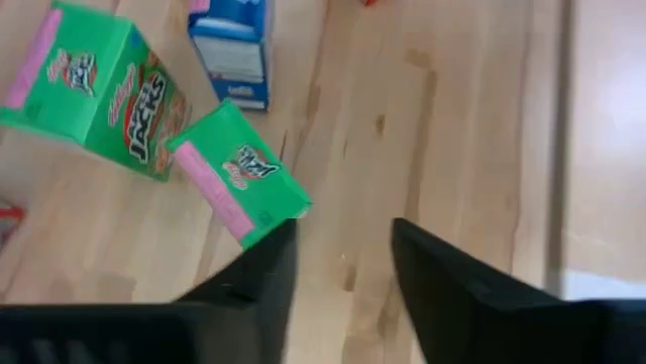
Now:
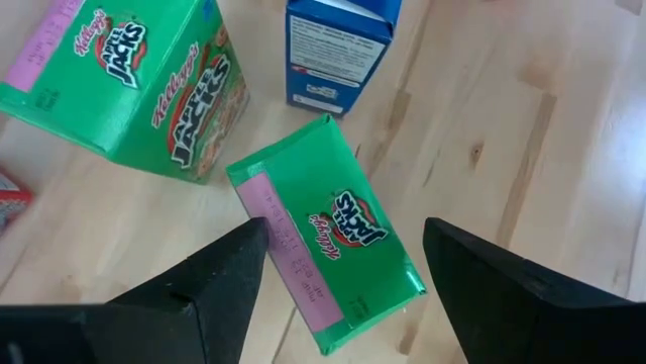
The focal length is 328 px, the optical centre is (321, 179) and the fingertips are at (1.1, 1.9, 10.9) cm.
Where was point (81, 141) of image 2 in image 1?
[60, 134]
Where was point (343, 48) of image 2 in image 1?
[237, 52]
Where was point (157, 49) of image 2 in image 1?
[104, 68]
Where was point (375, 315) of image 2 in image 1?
[278, 221]
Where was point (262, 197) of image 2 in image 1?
[190, 157]
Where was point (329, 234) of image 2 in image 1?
[238, 174]
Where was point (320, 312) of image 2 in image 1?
[239, 226]
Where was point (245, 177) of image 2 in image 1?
[177, 146]
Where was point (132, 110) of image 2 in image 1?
[92, 111]
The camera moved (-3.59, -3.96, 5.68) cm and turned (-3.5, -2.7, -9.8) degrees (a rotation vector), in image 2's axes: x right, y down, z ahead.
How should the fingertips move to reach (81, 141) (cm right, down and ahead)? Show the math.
Same point in image 1: (60, 134)
Lens distortion: small
Without the rotation = (60, 134) rotated by (3.5, 2.7, 9.8) degrees = (94, 74)
Parallax in y = 74 - 141 = -67 px
Pixels from centre = 74 - 179 = -105 px
Depth = (focal length * move down - pixels from centre * move ahead) / parallax = (328 * (-3.96) - (-105) * 5.68) / (-67) = (-1298.88 - (-596.4)) / (-67) = -702.48 / (-67) = 10.5 cm
Right of the camera = (x - centre x) * depth / focal length = (81 - 321) * 10.5 / 328 = -7.7 cm
Down from the camera = (y - centre y) * depth / focal length = (141 - 179) * 10.5 / 328 = -1.2 cm
Offset = (right, down, depth) - fingertips = (-7.7, -1.2, 10.5) - (1.1, 1.9, 10.9) = (-8.8, -3.1, -0.4) cm
Would closing now pinch that exact spot? no
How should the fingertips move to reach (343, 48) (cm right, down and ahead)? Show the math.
Same point in image 1: (237, 52)
Lens distortion: small
Without the rotation = (237, 52) rotated by (3.5, 2.7, 9.8) degrees = (276, 18)
Parallax in x = 276 - 343 = -67 px
Pixels from centre = 276 - 321 = -45 px
Depth = (focal length * move right - pixels from centre * move ahead) / parallax = (328 * (-3.59) - (-45) * 5.68) / (-67) = (-1177.52 - (-255.6)) / (-67) = -921.92 / (-67) = 13.8 cm
Right of the camera = (x - centre x) * depth / focal length = (343 - 321) * 13.8 / 328 = 0.9 cm
Down from the camera = (y - centre y) * depth / focal length = (48 - 179) * 13.8 / 328 = -5.5 cm
Offset = (right, down, depth) - fingertips = (0.9, -5.5, 13.8) - (1.1, 1.9, 10.9) = (-0.2, -7.4, 2.9) cm
Would closing now pinch that exact spot? no
